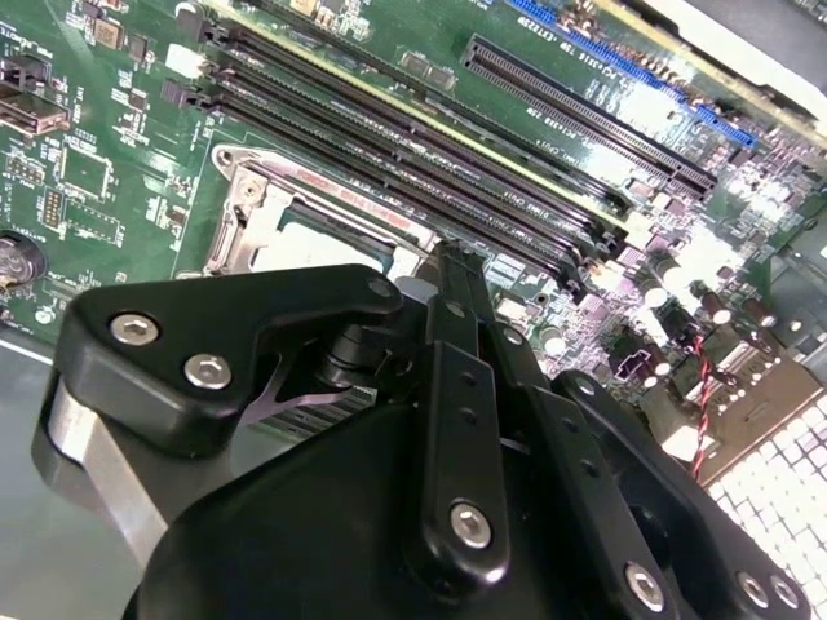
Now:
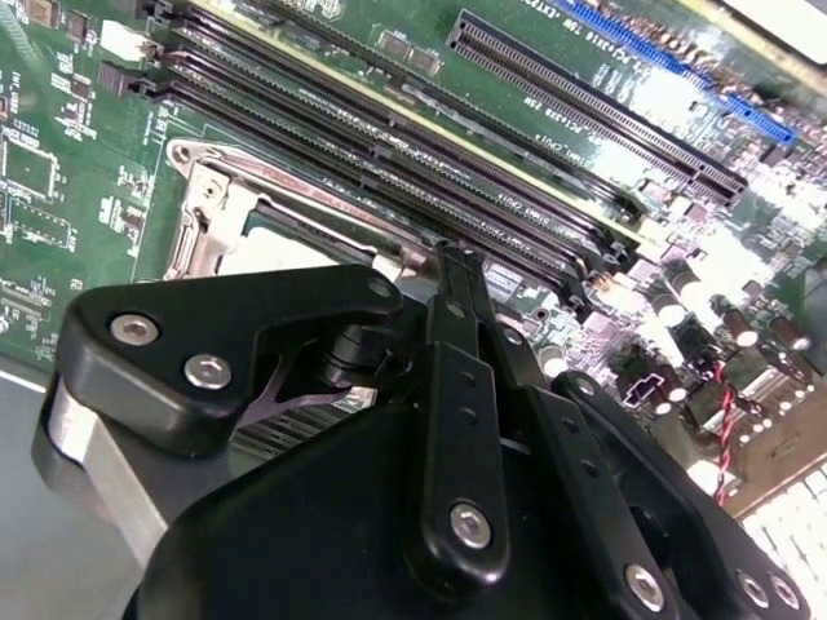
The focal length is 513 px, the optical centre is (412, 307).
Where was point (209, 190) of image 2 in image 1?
[250, 190]
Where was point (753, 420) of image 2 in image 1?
[730, 390]
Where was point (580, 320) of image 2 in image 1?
[576, 302]
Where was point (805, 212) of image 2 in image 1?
[769, 206]
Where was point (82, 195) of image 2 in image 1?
[132, 195]
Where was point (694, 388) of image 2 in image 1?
[677, 364]
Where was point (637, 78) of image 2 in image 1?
[623, 91]
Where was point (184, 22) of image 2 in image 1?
[234, 45]
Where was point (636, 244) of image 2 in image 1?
[624, 234]
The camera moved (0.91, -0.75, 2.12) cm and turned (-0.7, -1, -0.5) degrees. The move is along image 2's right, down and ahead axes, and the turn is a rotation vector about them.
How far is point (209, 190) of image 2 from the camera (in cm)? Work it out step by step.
In image 1: (250, 190)
Lens distortion: small
With the camera's turn undone = (250, 190) rotated by (0.7, 1, 0.5) degrees = (260, 183)
Parallax in x = 260 - 209 = 51 px
Pixels from centre = 260 - 412 = -152 px
Depth = (focal length × move right - pixels from centre × move ahead) / parallax = (513 × 0.91 - (-152) × 2.12) / 51 = (466.83 - (-322.24)) / 51 = 789.07 / 51 = 15.5 cm
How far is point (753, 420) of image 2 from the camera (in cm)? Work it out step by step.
In image 1: (730, 390)
Lens distortion: small
With the camera's turn undone = (730, 390) rotated by (0.7, 1, 0.5) degrees = (741, 387)
Parallax in y = 387 - 420 = -33 px
Pixels from centre = 387 - 307 = 80 px
Depth = (focal length × move down - pixels from centre × move ahead) / parallax = (513 × (-0.75) - 80 × 2.12) / (-33) = (-384.75 - 169.6) / (-33) = -554.35 / (-33) = 16.8 cm
